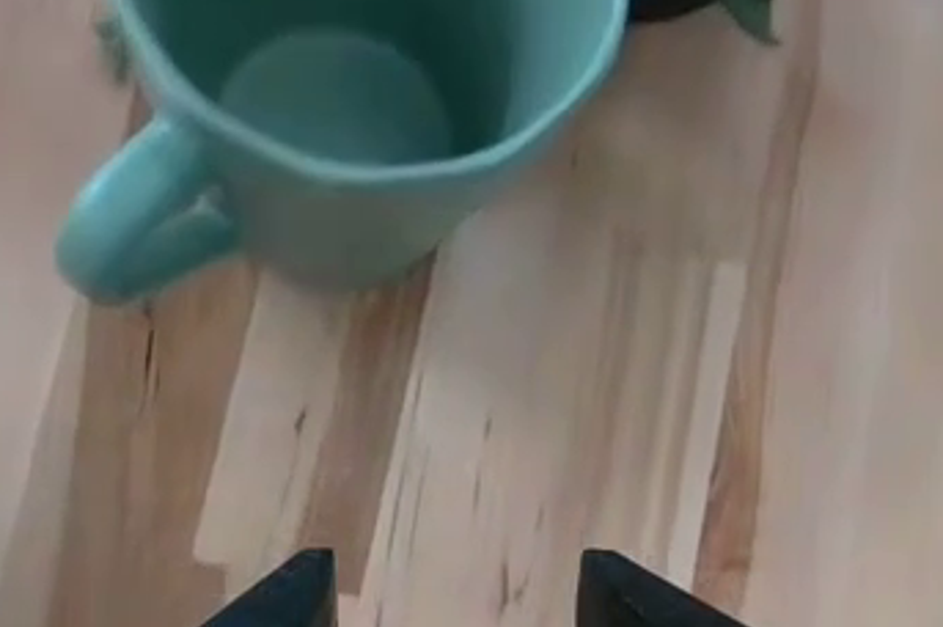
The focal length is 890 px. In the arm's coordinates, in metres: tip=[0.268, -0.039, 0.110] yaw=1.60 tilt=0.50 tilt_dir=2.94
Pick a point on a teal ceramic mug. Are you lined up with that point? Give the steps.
Teal ceramic mug: at (367, 67)
Where the gripper would land: (371, 576)
Gap right in the picture ~ -0.002 m
Gap up in the picture ~ 0.134 m
Picture right, in the arm's axes = (cos(yaw), sin(yaw)) = (cos(1.60), sin(1.60)) = (-0.029, 1.000)
Picture up, in the arm's axes = (-sin(yaw), cos(yaw)) = (-1.000, -0.029)
Move = gap right * picture right + gap up * picture up = -0.002 * (-0.029, 1.000) + 0.134 * (-1.000, -0.029) = (-0.134, -0.006) m
New position = tip + move = (0.268, -0.039) + (-0.134, -0.006) = (0.134, -0.045) m
Length of the move = sqrt((-0.134)**2 + (-0.006)**2) = 0.134 m
Lined up (within 0.02 m)? 0.134 >= 0.02, so no
